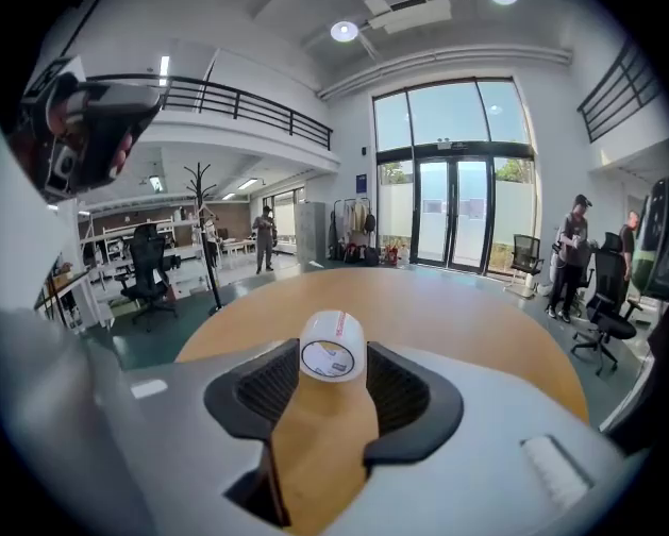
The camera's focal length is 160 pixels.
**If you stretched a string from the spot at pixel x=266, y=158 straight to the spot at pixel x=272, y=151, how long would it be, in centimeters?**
47.9 centimeters

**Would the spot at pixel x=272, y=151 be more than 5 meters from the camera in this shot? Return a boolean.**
false

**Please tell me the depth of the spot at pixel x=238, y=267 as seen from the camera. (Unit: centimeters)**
422.7 centimeters

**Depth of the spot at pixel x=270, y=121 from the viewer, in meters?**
2.297 meters

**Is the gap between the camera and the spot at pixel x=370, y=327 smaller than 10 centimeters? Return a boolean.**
false

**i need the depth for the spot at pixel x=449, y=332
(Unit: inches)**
11.7 inches

